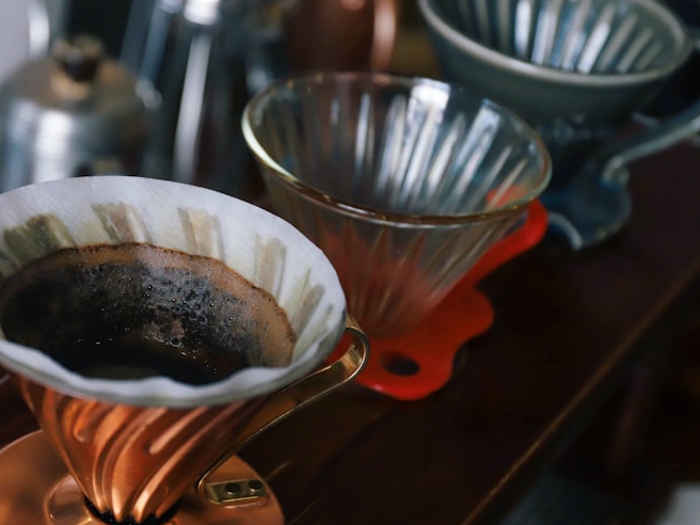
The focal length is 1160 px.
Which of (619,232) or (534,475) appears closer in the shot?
(534,475)

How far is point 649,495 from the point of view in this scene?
793mm

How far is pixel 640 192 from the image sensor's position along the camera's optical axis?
0.73m

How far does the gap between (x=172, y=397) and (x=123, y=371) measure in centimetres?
5

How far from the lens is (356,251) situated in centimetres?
46

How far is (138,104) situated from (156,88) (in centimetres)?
31

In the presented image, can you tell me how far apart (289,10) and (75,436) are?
2.34 feet

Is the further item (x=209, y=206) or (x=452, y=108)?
(x=452, y=108)

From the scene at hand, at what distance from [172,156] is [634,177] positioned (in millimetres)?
472

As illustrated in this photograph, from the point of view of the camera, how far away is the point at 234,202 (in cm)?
38

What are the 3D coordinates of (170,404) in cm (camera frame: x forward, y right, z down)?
(31, -5, 4)

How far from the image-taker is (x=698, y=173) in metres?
0.77

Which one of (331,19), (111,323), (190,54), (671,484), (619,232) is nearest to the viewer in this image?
(111,323)

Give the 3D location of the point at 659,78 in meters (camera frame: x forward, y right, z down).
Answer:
(0.58, 0.15, -0.09)

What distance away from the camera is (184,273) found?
38 cm

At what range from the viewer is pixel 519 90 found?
0.57 m

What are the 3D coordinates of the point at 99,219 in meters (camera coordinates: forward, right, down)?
(0.38, -0.08, -0.01)

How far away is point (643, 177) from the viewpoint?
74 cm

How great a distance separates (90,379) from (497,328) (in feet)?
0.96

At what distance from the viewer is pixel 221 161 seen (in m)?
1.03

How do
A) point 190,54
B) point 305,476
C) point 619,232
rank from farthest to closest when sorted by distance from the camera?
point 190,54, point 619,232, point 305,476

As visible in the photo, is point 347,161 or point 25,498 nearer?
point 25,498

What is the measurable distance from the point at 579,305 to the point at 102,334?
1.00 ft
